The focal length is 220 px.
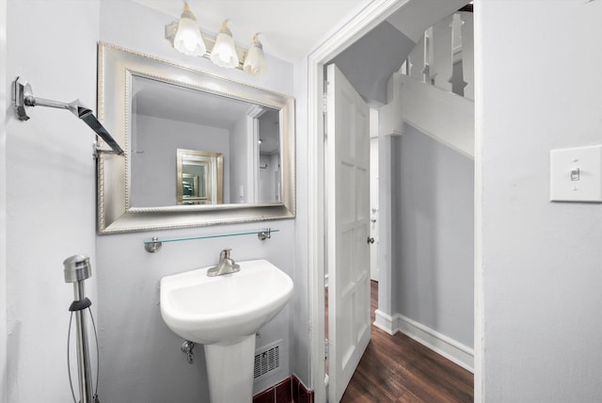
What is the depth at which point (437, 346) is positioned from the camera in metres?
1.69

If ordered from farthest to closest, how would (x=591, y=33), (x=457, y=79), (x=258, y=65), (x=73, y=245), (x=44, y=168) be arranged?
1. (x=457, y=79)
2. (x=258, y=65)
3. (x=73, y=245)
4. (x=44, y=168)
5. (x=591, y=33)

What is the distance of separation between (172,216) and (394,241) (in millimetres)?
1718

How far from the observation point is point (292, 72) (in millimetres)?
1377

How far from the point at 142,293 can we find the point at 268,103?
3.74 ft

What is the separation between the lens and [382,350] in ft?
5.65

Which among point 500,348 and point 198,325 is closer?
point 500,348

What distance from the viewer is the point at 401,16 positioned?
4.41 feet

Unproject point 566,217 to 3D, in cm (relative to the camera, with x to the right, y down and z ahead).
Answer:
(58, 3, 48)

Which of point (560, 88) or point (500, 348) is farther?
point (500, 348)

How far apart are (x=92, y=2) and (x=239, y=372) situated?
1566mm

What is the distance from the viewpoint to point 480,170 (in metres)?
0.60

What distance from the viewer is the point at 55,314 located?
0.56 m

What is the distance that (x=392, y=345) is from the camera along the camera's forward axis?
179 centimetres

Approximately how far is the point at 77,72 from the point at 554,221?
53.9 inches

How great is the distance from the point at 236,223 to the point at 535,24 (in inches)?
48.9

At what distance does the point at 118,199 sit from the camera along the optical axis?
0.89 m

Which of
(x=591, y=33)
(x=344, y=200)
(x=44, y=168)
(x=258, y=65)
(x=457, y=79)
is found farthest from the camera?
(x=457, y=79)

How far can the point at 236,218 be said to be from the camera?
3.90 ft

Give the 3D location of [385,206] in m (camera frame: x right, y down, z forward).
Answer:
(0.74, 0.05, 1.92)

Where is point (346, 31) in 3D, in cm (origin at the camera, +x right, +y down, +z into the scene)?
(22, -80, 103)

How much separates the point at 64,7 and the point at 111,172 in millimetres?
512

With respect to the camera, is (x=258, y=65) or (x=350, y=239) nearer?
(x=258, y=65)
